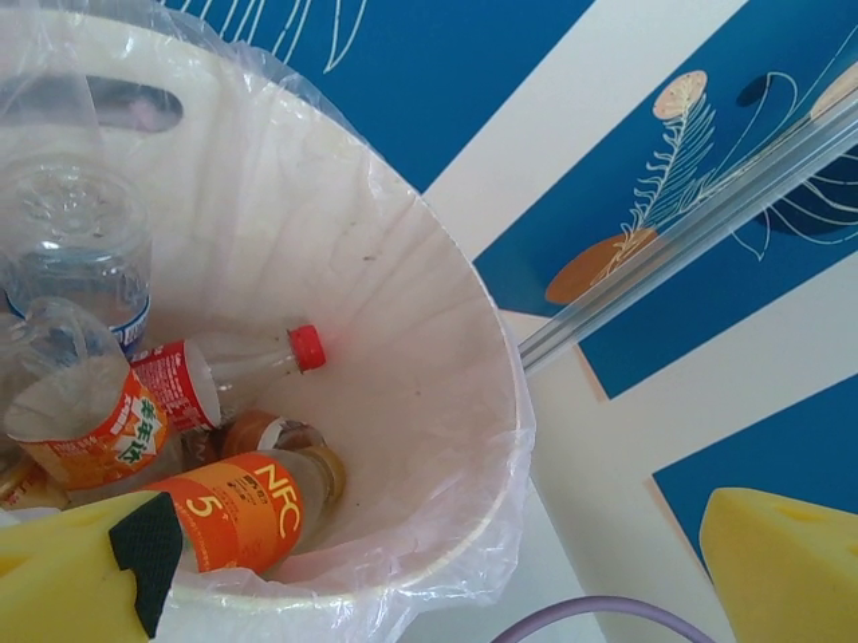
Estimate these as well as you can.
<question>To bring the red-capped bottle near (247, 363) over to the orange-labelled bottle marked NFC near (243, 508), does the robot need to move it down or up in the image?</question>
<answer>down</answer>
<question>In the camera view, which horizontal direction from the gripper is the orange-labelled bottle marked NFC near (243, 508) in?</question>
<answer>left</answer>
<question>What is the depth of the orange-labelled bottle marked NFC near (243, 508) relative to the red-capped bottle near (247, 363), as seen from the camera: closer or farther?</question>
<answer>closer</answer>
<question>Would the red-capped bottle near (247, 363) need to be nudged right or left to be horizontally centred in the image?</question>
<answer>right</answer>
